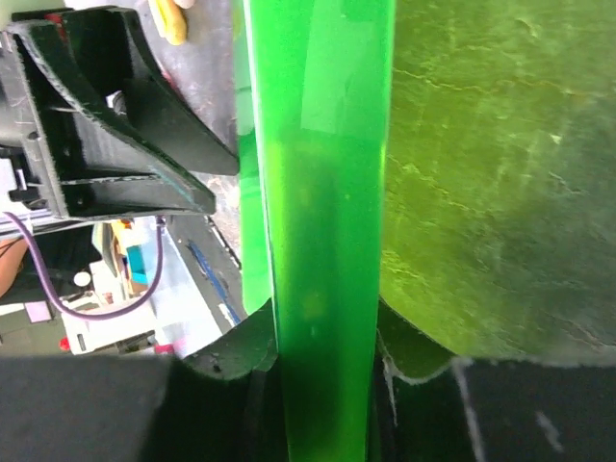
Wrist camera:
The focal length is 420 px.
sensor-to-pixel (480, 374) distance:
3 centimetres
sensor-to-pixel (599, 174) distance:
10 centimetres
sensor-to-pixel (476, 251) distance:
13 centimetres
